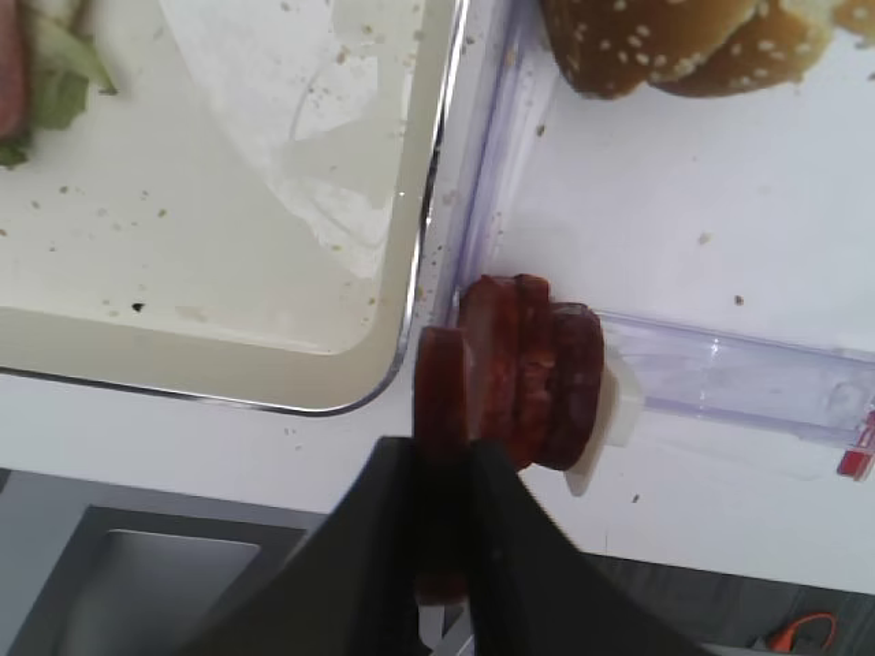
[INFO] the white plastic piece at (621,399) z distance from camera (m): 0.195
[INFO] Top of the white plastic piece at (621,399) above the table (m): 0.062
